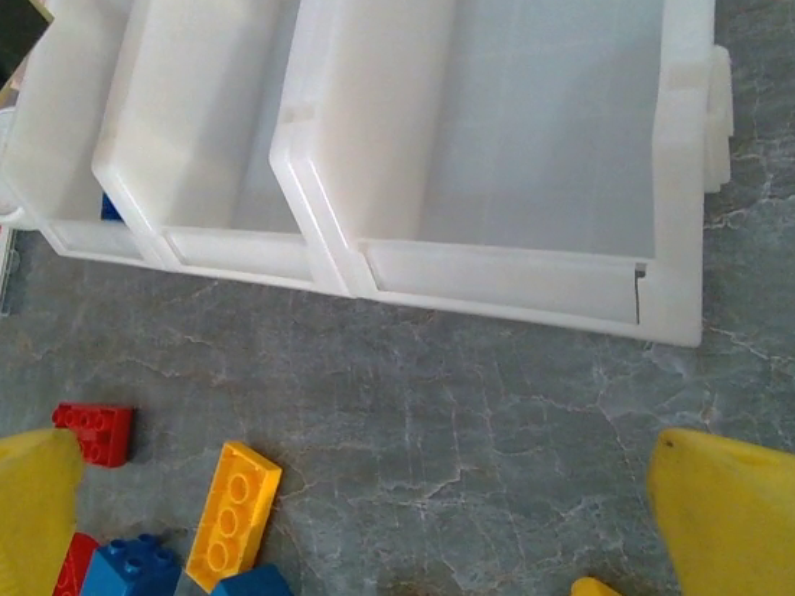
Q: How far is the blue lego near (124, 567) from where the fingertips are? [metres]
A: Around 0.242 m
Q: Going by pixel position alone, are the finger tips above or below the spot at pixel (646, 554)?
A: Above
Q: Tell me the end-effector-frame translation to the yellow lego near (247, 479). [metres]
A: 0.054 m to the left, 0.137 m down, 0.116 m forward
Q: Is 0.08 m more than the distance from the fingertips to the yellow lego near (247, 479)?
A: No
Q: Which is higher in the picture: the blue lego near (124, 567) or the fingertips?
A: The fingertips
